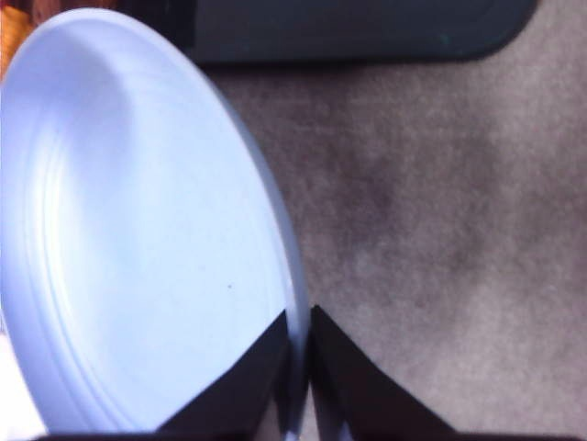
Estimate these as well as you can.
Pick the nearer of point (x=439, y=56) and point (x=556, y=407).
point (x=556, y=407)
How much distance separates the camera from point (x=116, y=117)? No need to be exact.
17 cm
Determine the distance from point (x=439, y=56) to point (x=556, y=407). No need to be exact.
14 cm
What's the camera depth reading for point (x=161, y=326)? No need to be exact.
17 cm
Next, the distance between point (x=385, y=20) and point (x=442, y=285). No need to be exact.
12 cm
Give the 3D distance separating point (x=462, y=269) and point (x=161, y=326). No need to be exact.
13 cm
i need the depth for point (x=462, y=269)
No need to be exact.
17 cm
